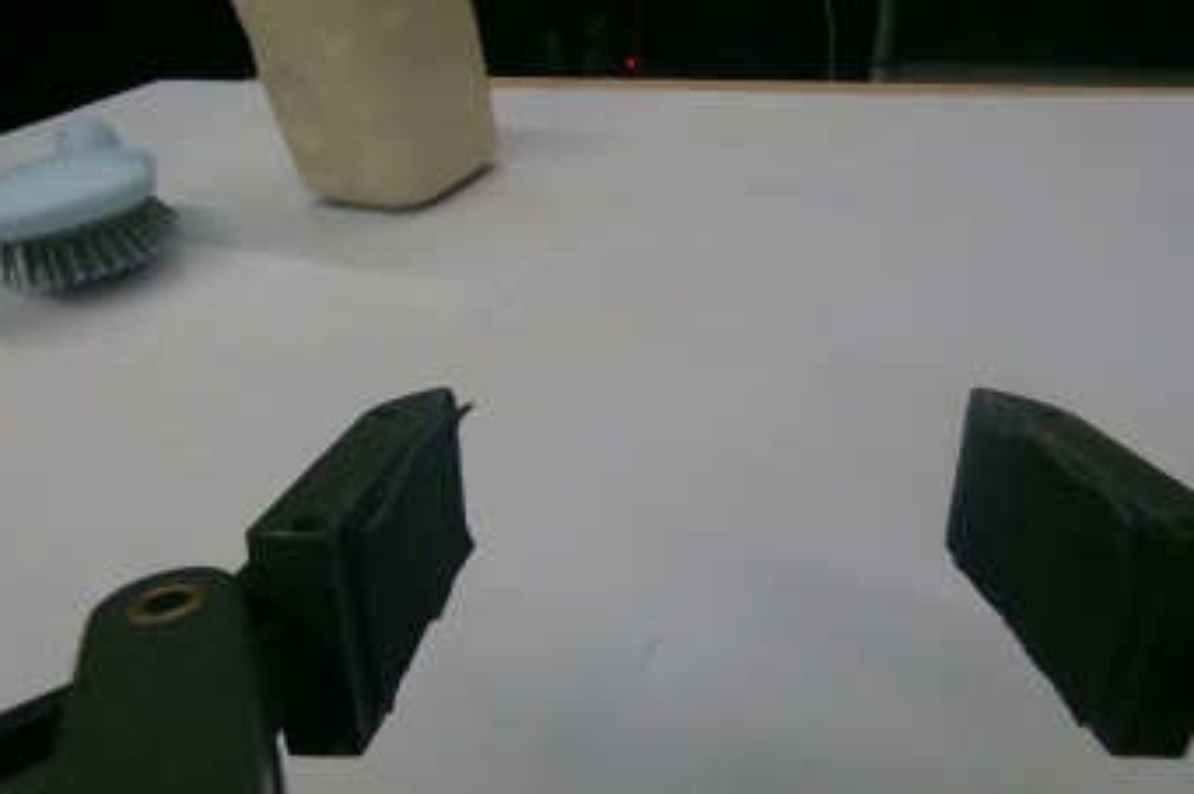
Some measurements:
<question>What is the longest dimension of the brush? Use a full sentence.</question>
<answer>A ruler laid along the brush would read about 3.0 inches.</answer>
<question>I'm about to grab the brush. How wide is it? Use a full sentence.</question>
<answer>A grasp on the brush requires a jaw opening of about 2.1 inches.</answer>
